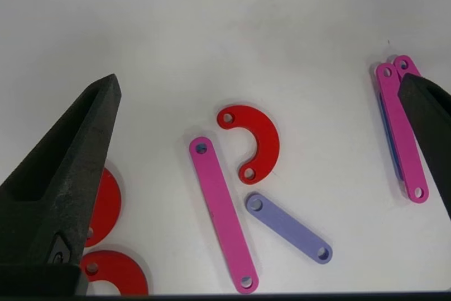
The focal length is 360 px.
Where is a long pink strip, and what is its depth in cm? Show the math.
Position in the image: (387, 76)
Edges: (383, 64), (419, 202)
Size in pixels = √((419 − 383)² + (202 − 64)²) = 143 px
Actual size ≈ 12.9 cm
Distance = focal length × actual size / size in pixels = 360 × 12.9 / 143 = 32.5 cm
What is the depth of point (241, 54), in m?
0.325
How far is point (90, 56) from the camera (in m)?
0.304
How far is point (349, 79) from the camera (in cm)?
33.8
